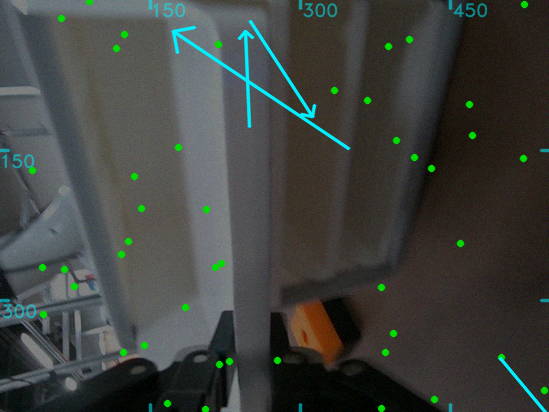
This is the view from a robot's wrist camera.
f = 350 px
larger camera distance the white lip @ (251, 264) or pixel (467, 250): pixel (467, 250)
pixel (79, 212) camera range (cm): 23.1
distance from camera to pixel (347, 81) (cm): 26.7
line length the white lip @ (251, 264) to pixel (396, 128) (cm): 26.1
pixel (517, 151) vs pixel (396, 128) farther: pixel (396, 128)
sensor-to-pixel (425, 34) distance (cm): 27.4
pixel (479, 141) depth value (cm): 27.4
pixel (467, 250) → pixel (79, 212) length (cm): 30.2
